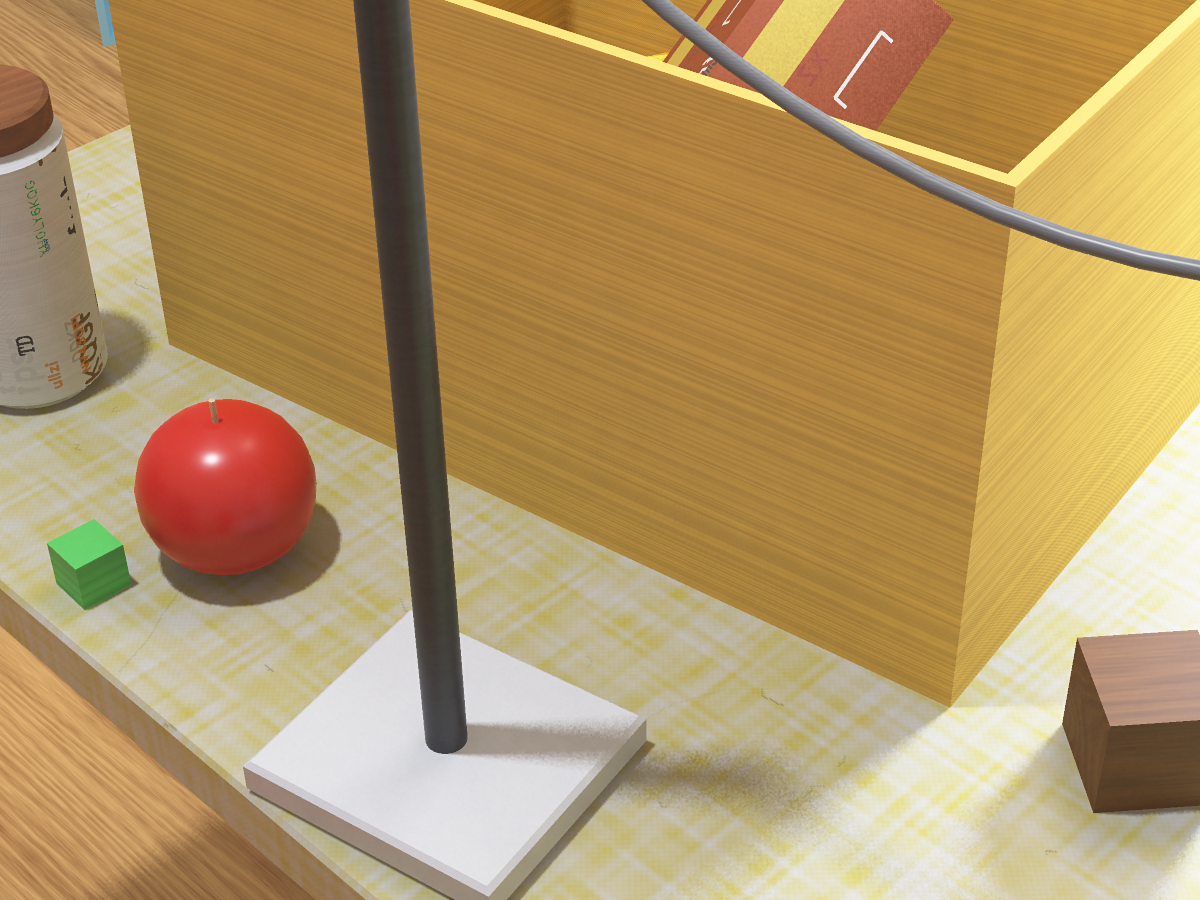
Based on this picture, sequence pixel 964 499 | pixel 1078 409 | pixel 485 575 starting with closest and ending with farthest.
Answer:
1. pixel 964 499
2. pixel 1078 409
3. pixel 485 575

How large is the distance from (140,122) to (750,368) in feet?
0.99

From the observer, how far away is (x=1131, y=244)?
0.73 metres

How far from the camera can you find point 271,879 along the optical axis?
1470 millimetres

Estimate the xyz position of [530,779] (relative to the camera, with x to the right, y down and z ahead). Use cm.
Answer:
(-2.4, 11.3, 71.2)

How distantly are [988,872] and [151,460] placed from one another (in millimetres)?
344

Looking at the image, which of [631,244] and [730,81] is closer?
[631,244]

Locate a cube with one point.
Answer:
(89, 564)

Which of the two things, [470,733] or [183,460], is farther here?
[183,460]

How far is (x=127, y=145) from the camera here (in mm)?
1086

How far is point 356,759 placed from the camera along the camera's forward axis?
0.72m

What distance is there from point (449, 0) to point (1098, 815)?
36.1cm

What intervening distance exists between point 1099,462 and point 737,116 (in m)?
0.23

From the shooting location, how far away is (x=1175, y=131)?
730 mm

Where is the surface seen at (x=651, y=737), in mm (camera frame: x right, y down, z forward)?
(19, 104, 747)

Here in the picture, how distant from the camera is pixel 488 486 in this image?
2.805ft

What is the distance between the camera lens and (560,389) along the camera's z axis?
0.80 meters

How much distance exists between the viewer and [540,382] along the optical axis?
31.50 inches
